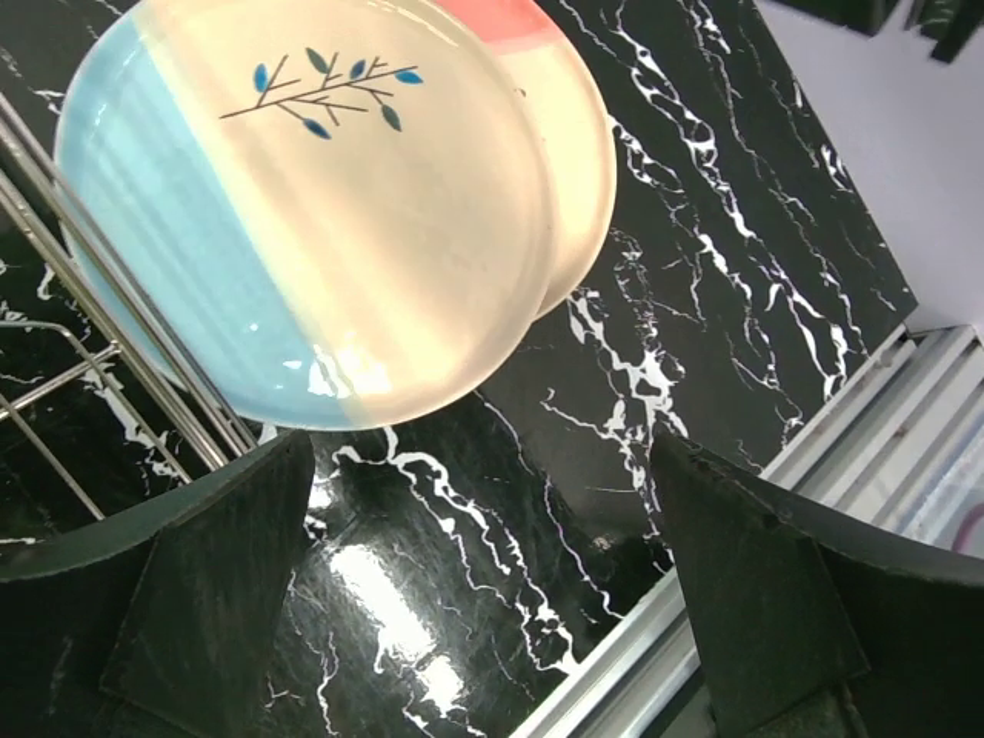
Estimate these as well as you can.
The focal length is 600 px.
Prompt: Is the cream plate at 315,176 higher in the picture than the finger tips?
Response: Yes.

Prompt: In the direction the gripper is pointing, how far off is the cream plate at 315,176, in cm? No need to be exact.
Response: 17

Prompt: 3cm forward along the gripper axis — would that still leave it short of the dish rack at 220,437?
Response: Yes.

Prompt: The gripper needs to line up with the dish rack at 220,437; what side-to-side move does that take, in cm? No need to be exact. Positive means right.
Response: -11

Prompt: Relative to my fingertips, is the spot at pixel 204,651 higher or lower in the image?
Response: Lower.

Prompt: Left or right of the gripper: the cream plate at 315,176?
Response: left

